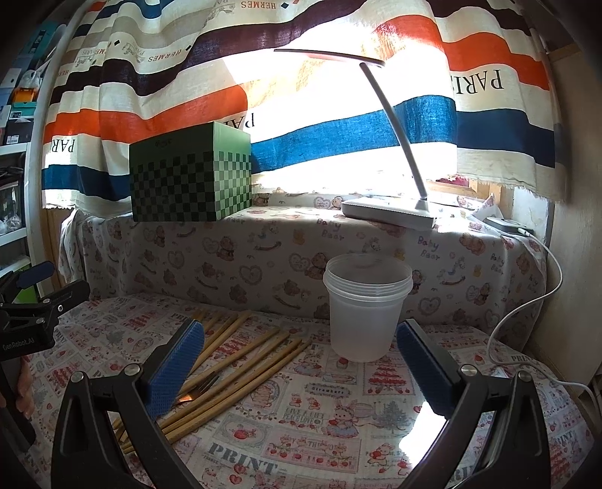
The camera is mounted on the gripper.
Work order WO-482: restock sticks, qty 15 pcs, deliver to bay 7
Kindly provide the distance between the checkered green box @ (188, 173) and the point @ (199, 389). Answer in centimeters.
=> 25.8 centimetres.
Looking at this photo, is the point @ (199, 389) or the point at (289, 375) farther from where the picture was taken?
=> The point at (289, 375).
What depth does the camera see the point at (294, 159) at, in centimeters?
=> 38.1 centimetres.
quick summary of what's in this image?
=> A gripper's view of a table with a printed cloth holding a bundle of thin sticks and a translucent white tub, with a green checkered box and a desk lamp on a raised ledge behind, in front of a striped curtain.
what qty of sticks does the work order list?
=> 15 pcs
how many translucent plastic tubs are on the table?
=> There is one.
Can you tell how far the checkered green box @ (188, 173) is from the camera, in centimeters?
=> 26.8 centimetres.
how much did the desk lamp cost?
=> Can't tell the lamp's price from a photo.
